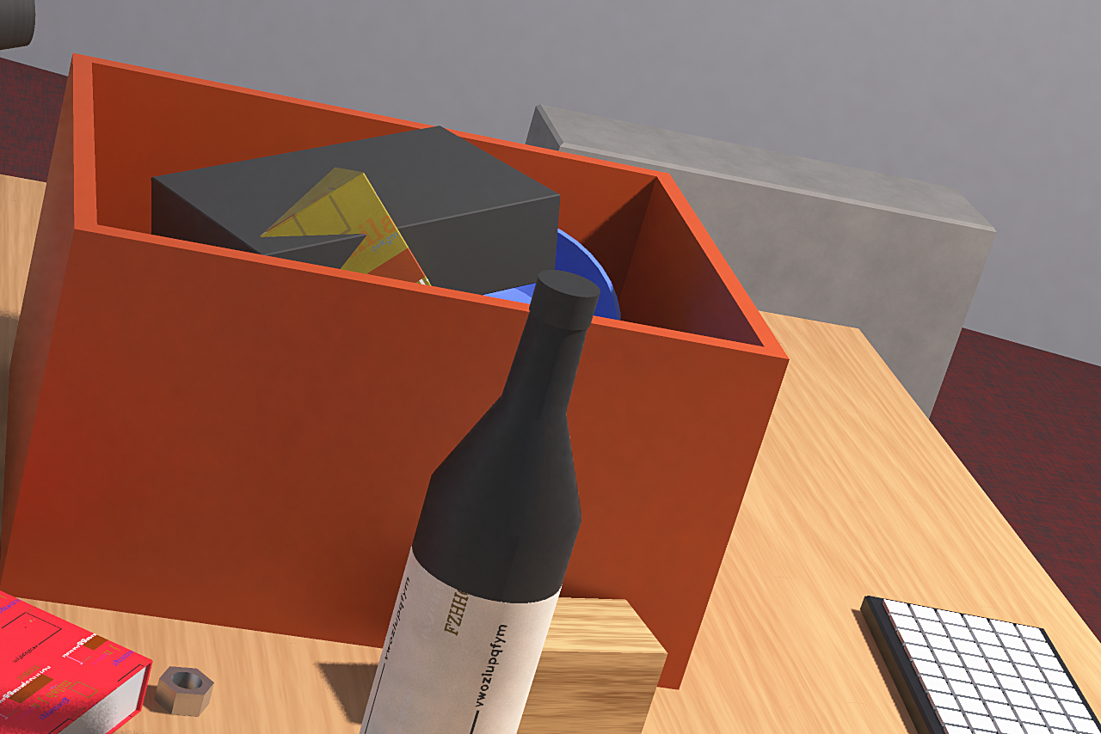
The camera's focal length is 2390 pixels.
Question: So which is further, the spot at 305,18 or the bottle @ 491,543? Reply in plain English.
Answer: Of the spot at 305,18 and the bottle @ 491,543, the one sitting further away is the spot at 305,18.

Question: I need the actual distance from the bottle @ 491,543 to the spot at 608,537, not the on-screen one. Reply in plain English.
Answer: The 3D distance between the bottle @ 491,543 and the spot at 608,537 comes to 25 cm.

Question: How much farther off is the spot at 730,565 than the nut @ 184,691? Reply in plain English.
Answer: Compared with the nut @ 184,691, the spot at 730,565 is farther from the lens by 35 cm.

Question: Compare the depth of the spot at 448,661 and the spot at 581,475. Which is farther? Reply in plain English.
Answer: Comparing the spot at 581,475 and the spot at 448,661, the more distant object is the spot at 581,475.

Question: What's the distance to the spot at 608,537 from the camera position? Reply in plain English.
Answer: The depth of the spot at 608,537 is 137 cm.

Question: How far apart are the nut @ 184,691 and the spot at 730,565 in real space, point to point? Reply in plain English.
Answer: In the real scene, the nut @ 184,691 and the spot at 730,565 are separated by 47 cm, point to point.

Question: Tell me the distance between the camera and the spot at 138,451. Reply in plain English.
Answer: The depth at the spot at 138,451 is 129 cm.

